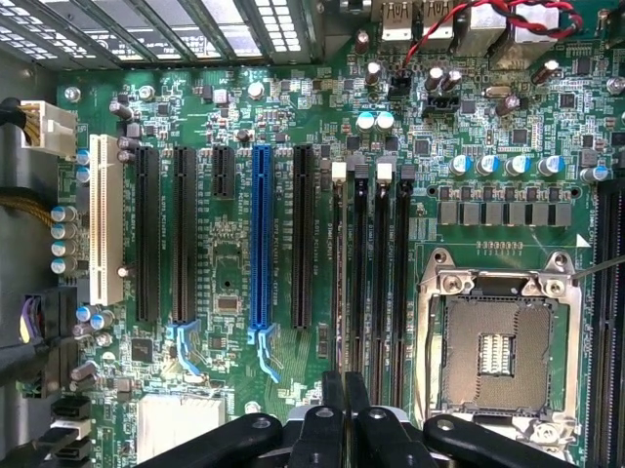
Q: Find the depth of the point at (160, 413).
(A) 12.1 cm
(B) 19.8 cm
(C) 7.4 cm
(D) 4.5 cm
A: B
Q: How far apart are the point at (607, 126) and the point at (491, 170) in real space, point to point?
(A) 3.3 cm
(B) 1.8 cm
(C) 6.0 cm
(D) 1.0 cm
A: C
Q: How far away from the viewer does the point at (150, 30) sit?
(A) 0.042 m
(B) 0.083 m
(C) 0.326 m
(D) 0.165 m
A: D
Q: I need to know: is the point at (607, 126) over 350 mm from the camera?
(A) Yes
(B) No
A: B
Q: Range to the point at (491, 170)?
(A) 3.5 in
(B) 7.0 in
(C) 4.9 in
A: B
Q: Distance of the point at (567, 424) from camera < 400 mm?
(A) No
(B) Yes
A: B
